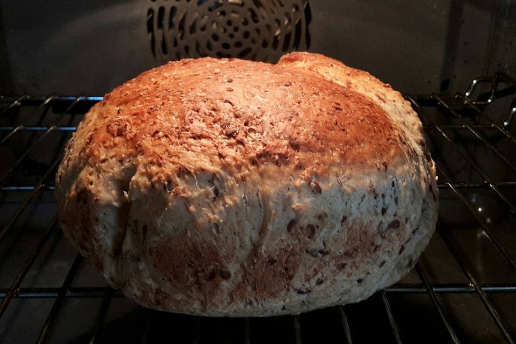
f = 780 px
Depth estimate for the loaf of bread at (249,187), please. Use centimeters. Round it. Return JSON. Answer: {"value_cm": 48}
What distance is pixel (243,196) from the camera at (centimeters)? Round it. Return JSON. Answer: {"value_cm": 48}
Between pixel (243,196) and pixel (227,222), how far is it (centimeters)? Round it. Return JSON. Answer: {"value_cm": 2}
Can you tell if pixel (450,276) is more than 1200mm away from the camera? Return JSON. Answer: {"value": false}
